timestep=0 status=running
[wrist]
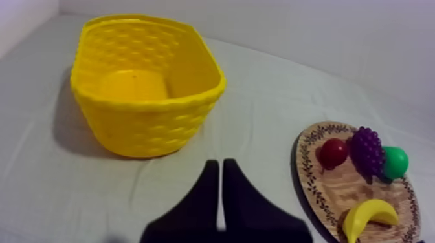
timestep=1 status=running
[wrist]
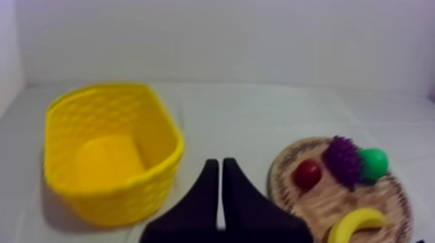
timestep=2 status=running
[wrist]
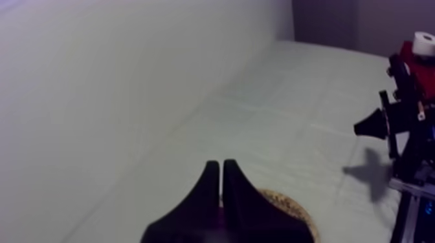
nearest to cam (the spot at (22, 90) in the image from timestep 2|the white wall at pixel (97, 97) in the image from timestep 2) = the spot at (22, 90) in the image from timestep 2
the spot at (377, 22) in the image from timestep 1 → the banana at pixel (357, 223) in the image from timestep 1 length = 728 mm
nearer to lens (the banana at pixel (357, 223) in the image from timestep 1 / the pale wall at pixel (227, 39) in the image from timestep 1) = the banana
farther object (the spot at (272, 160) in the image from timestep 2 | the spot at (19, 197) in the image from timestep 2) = the spot at (272, 160) in the image from timestep 2
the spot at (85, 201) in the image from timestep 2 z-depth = 629 mm
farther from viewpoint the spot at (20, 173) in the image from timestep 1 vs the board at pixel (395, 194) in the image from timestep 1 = the board at pixel (395, 194) in the image from timestep 1
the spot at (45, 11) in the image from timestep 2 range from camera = 433 mm
